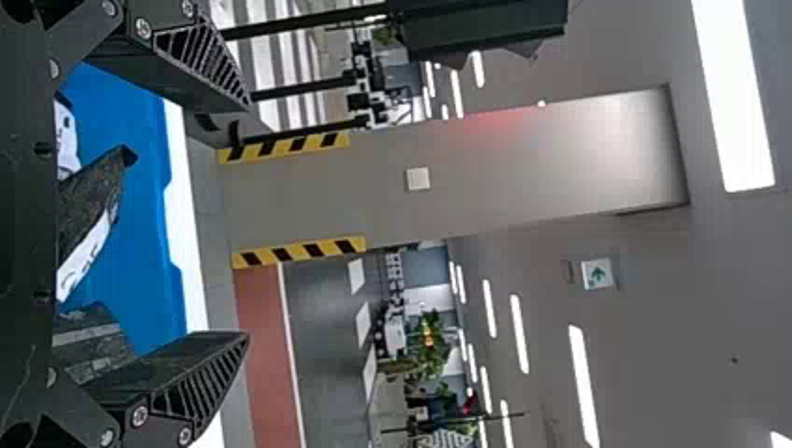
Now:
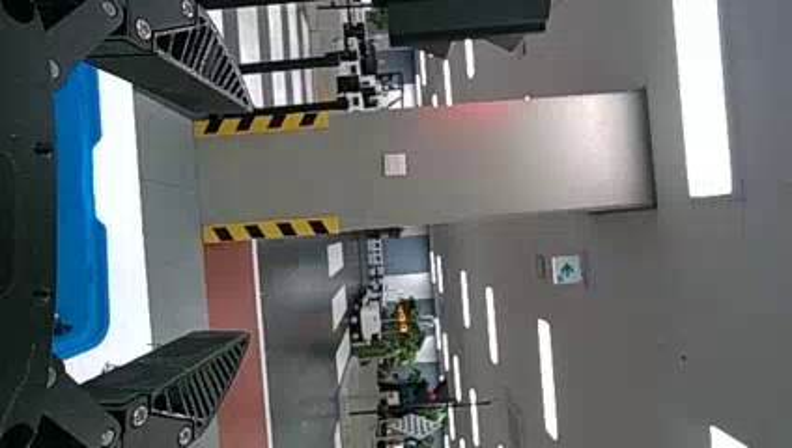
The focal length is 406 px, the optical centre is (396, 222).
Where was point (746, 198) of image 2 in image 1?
[787, 189]
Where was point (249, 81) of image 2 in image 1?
[265, 105]
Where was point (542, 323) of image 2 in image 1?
[573, 329]
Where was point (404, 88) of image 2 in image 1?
[413, 101]
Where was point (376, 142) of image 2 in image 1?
[396, 158]
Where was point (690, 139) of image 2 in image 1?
[721, 132]
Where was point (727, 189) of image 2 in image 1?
[769, 181]
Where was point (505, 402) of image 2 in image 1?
[538, 411]
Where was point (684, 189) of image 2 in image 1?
[719, 184]
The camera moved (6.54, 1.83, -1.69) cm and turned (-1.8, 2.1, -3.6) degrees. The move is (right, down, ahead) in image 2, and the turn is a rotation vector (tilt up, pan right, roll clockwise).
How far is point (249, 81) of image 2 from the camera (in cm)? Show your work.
Match in image 1: (265, 105)
Lens distortion: small
With the camera's turn undone = (265, 105) rotated by (1.8, -2.1, 3.6) degrees = (255, 81)
Parallax in x = 255 - 249 = 6 px, too small to triangulate
Depth: about 339.0 cm
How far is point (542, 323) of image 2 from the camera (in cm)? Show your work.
Match in image 1: (573, 329)
Lens distortion: small
With the camera's turn undone = (573, 329) rotated by (1.8, -2.1, 3.6) degrees = (548, 324)
Parallax in x = 548 - 542 = 6 px, too small to triangulate
Depth: about 437.2 cm
